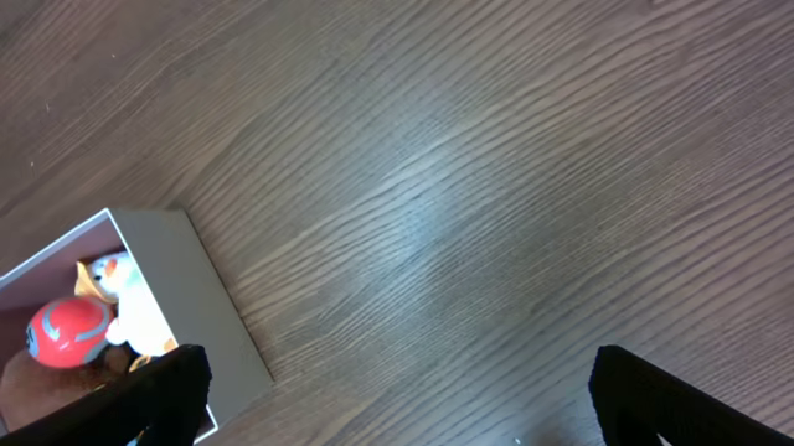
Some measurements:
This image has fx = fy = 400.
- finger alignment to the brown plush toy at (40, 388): 29.2 centimeters to the left, 19.1 centimeters down
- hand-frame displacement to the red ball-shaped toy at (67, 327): 26.4 centimeters to the left, 14.0 centimeters down, 18.3 centimeters forward
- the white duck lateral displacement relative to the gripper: 21.0 centimeters to the left
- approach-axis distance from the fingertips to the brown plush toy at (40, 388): 16.8 centimeters
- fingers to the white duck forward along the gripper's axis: 18.9 centimeters
